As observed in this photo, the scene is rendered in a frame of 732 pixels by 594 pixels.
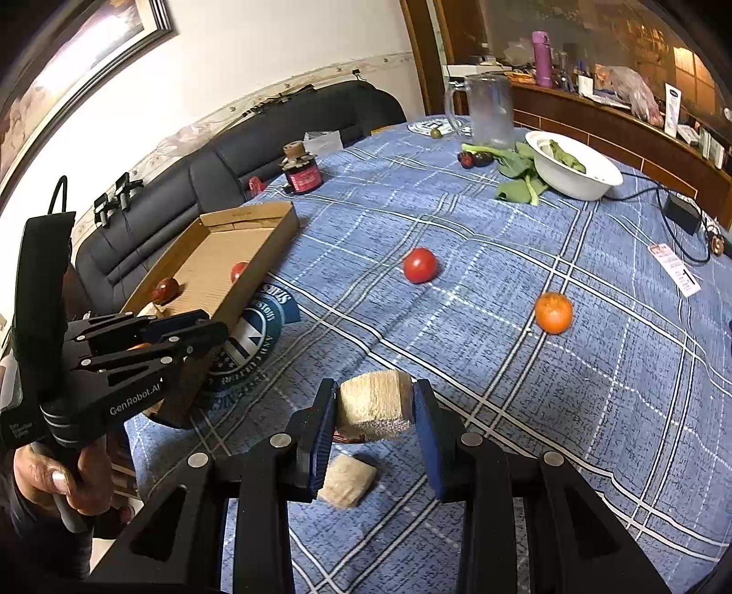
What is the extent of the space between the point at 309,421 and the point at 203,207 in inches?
48.86

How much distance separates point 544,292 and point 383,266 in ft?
0.509

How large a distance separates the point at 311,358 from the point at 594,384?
224mm

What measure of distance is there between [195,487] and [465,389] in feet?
0.554

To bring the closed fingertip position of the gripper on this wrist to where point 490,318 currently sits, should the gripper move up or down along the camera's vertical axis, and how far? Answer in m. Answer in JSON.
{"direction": "up", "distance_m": 0.033}

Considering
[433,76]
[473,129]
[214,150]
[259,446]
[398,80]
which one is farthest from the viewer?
[398,80]

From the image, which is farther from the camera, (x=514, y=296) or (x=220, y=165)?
(x=220, y=165)

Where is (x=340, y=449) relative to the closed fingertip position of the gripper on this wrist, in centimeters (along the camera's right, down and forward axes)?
(-2.3, 5.4, 4.4)

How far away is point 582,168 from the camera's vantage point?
0.908 ft

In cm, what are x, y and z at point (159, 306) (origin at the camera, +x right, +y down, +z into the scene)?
(-30.3, -1.2, 31.6)

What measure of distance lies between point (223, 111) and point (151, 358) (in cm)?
144.3

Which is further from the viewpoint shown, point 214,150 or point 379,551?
point 214,150

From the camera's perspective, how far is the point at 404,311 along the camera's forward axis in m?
0.234

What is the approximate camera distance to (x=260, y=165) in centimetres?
101.9

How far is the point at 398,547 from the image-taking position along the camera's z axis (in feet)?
0.408

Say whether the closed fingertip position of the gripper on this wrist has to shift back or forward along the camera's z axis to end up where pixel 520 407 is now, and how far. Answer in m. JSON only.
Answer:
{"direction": "forward", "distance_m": 0.035}

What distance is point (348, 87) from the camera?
3.356 feet

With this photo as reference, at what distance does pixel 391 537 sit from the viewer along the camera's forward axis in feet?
0.423

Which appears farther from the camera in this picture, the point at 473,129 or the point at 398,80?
the point at 398,80

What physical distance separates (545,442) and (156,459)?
319 mm

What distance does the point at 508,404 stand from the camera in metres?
0.167

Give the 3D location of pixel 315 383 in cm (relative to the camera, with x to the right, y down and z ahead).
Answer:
(-4.4, 5.2, 20.9)

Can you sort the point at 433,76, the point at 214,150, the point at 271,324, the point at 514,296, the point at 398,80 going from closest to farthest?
1. the point at 514,296
2. the point at 271,324
3. the point at 214,150
4. the point at 433,76
5. the point at 398,80

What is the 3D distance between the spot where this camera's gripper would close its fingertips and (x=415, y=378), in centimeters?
7.1

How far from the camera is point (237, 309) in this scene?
10.50 inches

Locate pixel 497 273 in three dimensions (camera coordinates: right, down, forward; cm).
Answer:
(11.0, -3.7, 23.1)

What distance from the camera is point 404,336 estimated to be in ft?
0.726
